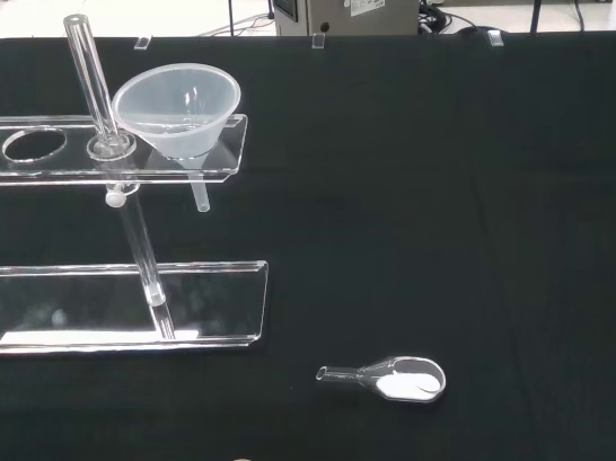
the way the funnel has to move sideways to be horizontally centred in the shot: right.
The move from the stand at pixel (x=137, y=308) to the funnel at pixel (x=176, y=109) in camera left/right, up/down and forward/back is 6.7 cm right, 16.9 cm up and 11.5 cm back.
